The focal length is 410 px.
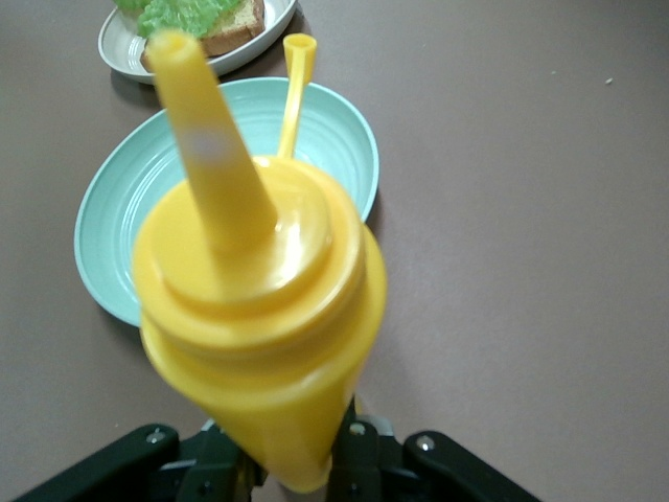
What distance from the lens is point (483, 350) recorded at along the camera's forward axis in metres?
0.201

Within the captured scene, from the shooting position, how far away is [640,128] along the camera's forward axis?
0.820ft

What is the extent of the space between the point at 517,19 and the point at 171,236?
1.198 ft

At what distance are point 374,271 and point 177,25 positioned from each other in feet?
1.242

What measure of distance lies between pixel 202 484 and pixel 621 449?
0.174 m

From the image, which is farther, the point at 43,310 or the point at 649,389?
the point at 43,310

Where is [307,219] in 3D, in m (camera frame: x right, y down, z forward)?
(-0.004, -0.005, 0.061)

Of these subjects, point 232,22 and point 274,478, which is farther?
point 232,22

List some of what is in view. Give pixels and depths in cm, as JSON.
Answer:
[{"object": "bottle", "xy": [262, 315], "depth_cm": 5.6}]

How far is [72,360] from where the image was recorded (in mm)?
242

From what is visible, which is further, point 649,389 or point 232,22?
point 232,22

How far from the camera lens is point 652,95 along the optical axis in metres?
0.261

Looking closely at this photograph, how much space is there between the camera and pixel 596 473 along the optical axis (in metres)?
0.168

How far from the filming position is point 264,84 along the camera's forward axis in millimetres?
298

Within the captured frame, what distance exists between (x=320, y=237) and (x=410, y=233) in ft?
0.618

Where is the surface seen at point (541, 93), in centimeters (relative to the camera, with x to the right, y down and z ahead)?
(14.2, -11.1, 27.9)

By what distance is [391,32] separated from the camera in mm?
345

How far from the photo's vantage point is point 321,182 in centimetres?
6.8
